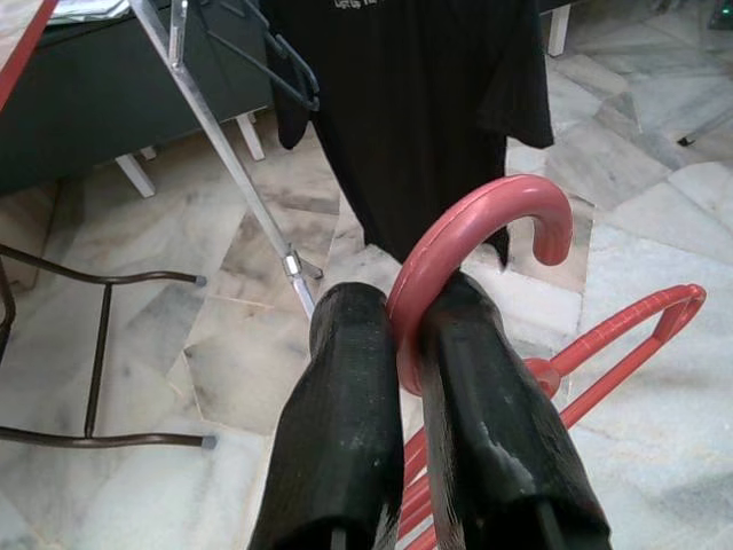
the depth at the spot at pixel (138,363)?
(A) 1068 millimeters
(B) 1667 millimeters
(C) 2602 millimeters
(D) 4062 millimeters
(A)
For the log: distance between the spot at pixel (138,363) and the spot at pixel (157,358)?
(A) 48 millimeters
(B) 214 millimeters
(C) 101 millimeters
(A)
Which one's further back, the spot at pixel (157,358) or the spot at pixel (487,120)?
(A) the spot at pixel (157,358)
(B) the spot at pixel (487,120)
(A)
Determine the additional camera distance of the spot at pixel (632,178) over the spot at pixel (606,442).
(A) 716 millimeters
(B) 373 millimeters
(B)
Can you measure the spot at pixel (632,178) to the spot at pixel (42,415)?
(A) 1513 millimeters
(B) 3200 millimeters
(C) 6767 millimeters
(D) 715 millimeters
(A)
